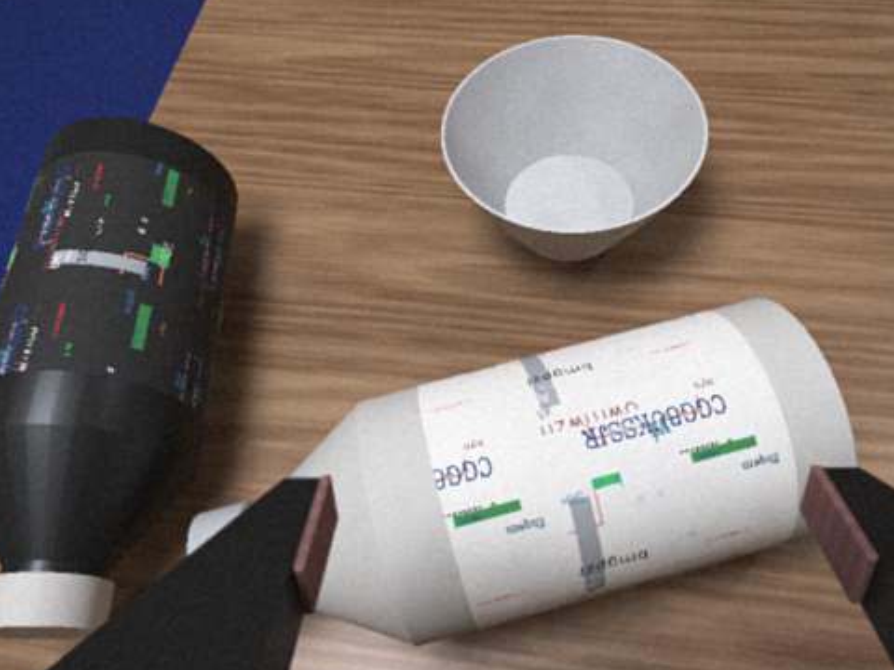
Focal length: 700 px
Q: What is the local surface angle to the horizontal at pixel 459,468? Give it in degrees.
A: 5 deg
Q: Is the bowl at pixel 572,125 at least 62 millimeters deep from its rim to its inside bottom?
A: Nope
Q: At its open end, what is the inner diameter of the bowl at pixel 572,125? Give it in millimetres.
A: 86 millimeters
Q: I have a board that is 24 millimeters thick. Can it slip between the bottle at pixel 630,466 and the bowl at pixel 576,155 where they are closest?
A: Yep
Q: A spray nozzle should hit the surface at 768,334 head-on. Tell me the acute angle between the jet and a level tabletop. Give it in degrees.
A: 70 deg
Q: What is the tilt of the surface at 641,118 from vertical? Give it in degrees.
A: 26 deg
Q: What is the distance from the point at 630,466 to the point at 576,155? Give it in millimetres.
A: 160 millimeters
